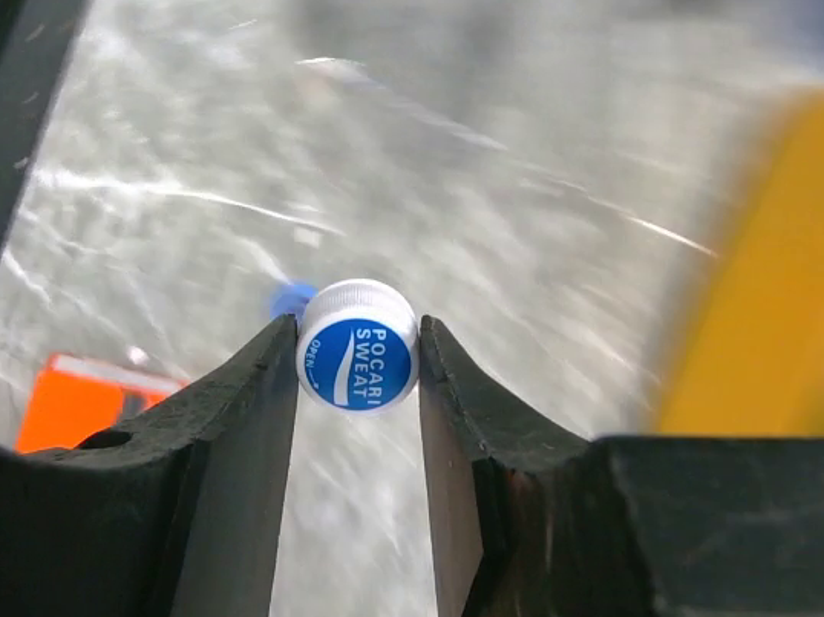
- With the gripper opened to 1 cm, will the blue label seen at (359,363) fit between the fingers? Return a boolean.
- false
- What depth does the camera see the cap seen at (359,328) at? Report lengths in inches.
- Looks like 5.2 in.
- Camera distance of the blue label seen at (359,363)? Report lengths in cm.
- 13.5 cm.
